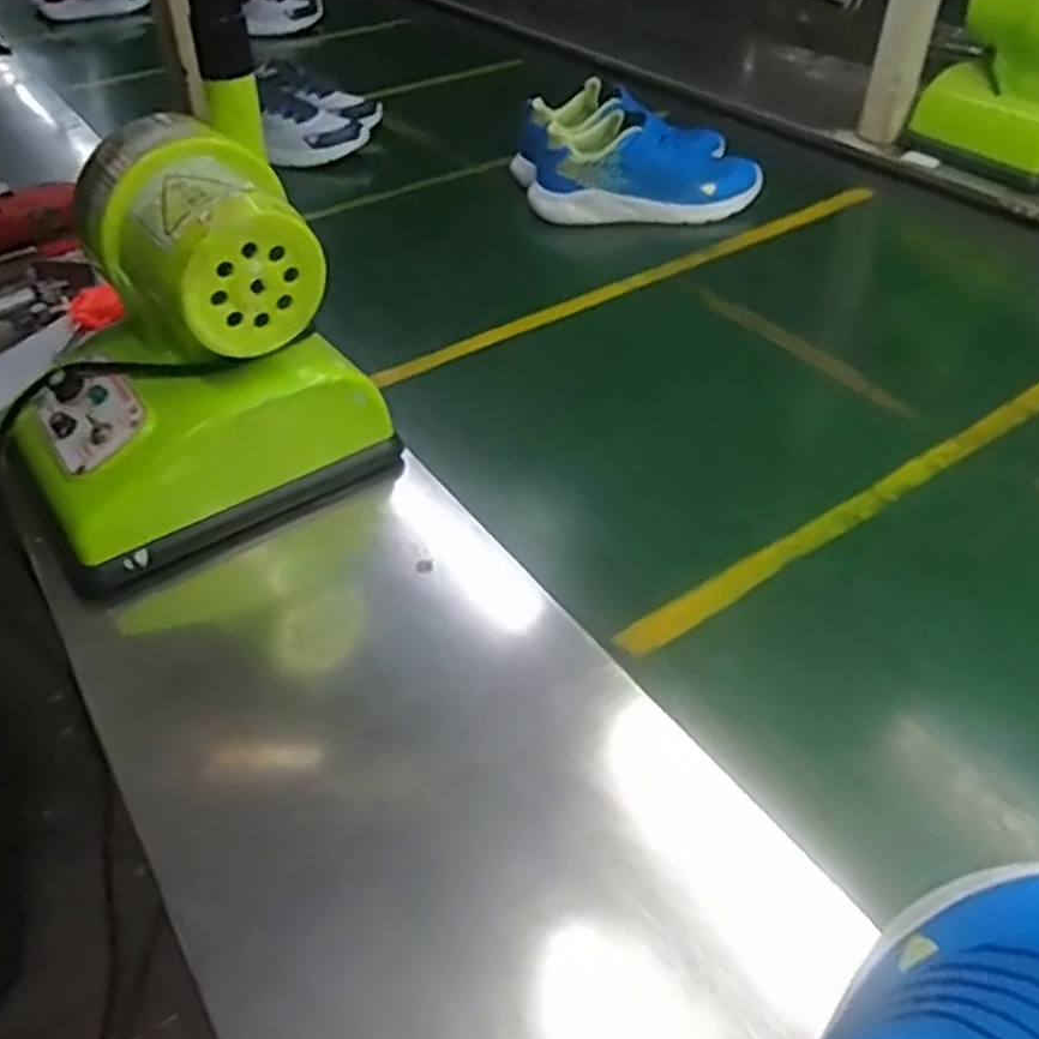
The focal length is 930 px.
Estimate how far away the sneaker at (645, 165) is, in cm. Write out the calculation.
Opposite edges: (527, 188), (764, 185)
Real span parallel to the image plane ≈ 27.0 cm
Span in the image = sqrt((764 - 527)^2 + (188 - 185)^2) = 237 px
Distance from the camera = focal length * real span / span in the image = 930 * 27.0 / 237 = 105.9 cm
